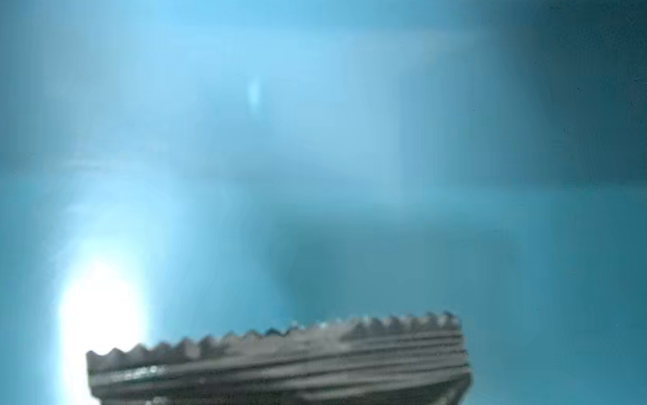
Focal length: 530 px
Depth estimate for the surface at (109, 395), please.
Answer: ~2.4 inches.
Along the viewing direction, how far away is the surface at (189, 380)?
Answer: ~2.5 inches.
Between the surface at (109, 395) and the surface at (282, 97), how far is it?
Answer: ~2.9 inches.
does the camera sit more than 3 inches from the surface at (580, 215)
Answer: Yes.
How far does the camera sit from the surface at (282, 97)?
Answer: ~4.7 inches.
